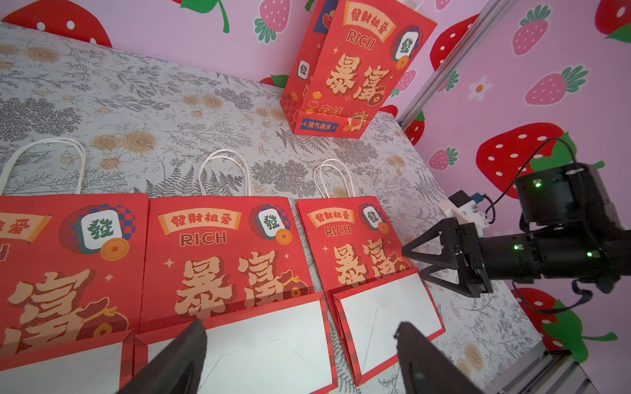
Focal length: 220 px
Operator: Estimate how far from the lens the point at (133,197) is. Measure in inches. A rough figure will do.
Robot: roughly 12in
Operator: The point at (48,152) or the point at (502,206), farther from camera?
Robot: the point at (502,206)
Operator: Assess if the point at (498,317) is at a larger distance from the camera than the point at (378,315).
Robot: yes
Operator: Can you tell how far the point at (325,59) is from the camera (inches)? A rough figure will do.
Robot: roughly 16in
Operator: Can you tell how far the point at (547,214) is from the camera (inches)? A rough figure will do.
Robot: roughly 10in
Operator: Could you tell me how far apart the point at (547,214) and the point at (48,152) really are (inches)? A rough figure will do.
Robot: roughly 24in
